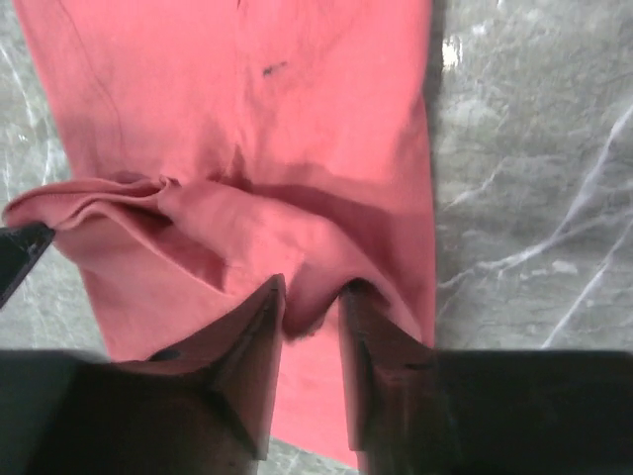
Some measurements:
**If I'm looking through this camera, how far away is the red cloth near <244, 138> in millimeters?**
191

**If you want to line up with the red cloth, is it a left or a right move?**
left

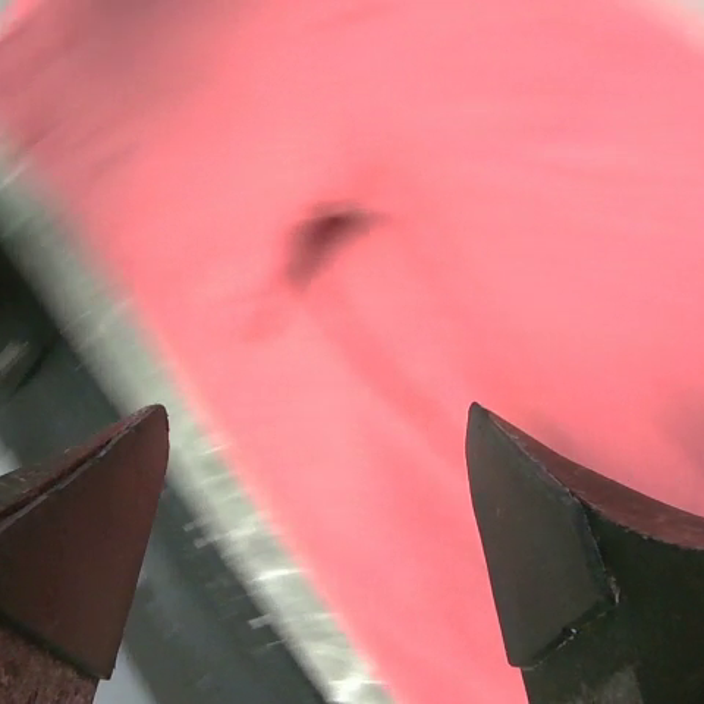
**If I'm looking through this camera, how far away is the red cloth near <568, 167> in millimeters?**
212

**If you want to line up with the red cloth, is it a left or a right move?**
right

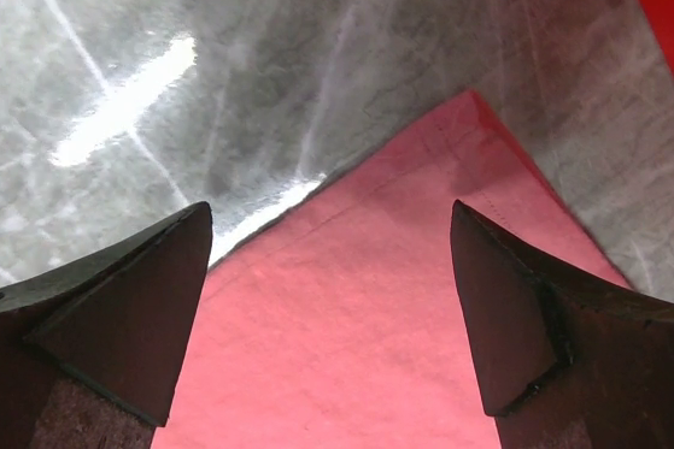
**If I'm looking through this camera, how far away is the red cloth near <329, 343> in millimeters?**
189

